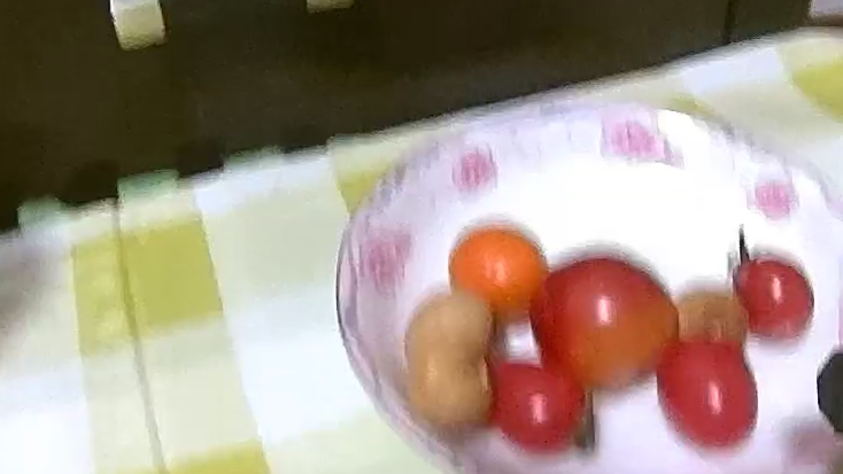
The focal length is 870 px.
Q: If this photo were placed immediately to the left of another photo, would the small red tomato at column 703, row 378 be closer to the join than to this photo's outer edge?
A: yes
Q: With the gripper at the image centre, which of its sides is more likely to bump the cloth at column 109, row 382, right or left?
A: left
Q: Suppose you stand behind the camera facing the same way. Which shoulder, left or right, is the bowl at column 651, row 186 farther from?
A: left
